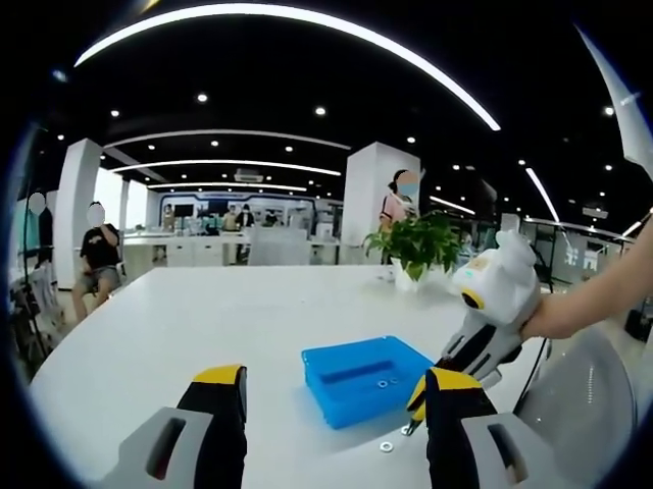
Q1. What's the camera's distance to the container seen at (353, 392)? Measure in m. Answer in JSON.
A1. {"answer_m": 0.27}

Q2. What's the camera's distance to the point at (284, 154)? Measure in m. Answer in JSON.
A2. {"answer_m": 4.10}

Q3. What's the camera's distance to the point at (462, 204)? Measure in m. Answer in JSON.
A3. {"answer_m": 4.46}

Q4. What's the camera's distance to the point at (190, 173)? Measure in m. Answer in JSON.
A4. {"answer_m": 4.19}

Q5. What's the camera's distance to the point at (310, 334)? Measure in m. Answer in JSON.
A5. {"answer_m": 0.45}

